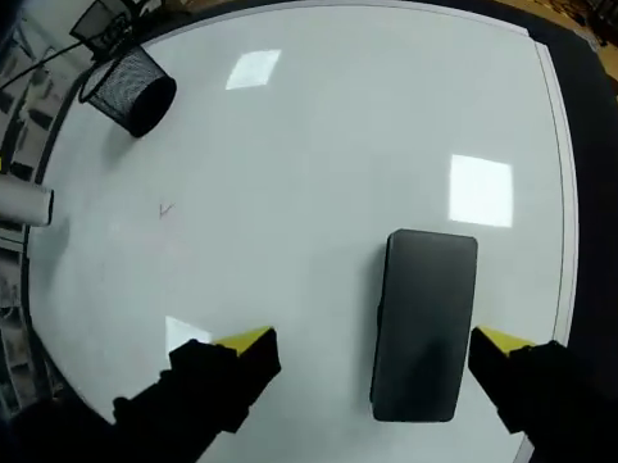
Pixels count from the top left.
How far away does pixel x=367, y=13 sit from the point where this was shot? 0.214 m
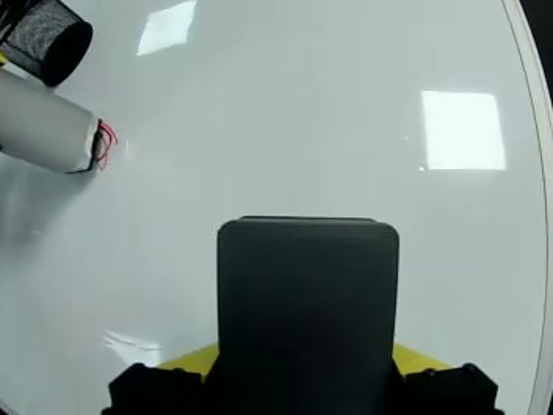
How far away does the eraser at x=306, y=303 sit from the point where this was shot? 0.084 m
